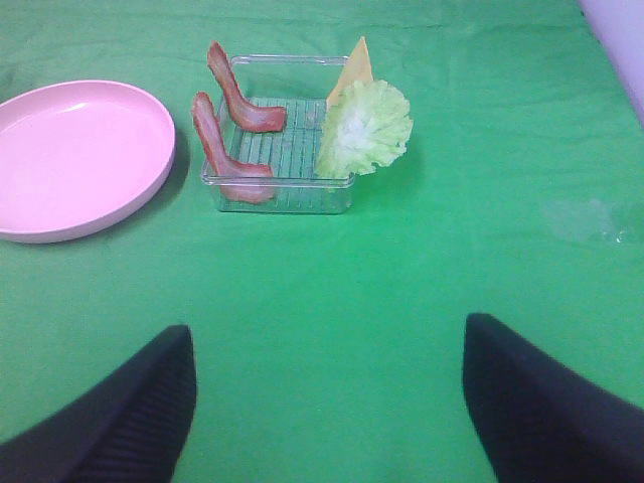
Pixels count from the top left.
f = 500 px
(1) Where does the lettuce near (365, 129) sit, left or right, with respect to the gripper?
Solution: right
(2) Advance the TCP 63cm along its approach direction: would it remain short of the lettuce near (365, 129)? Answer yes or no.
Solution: no
